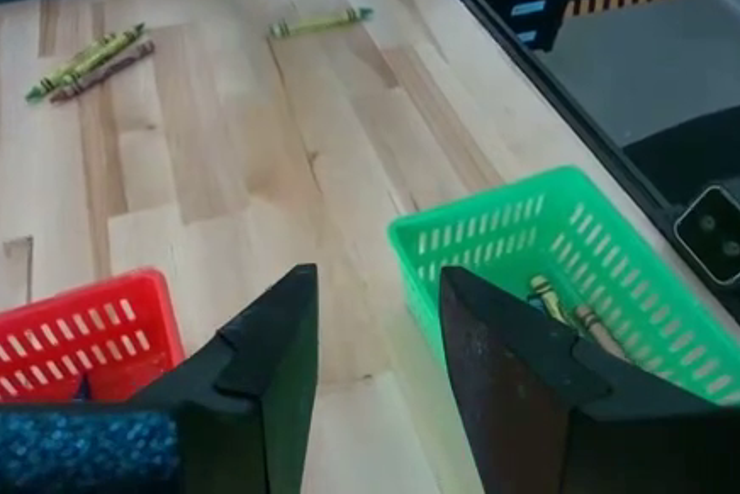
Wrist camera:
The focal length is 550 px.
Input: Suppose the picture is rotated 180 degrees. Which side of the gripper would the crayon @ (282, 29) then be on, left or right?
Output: right
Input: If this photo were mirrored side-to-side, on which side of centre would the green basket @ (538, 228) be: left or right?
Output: left
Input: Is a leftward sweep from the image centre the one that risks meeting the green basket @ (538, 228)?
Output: no
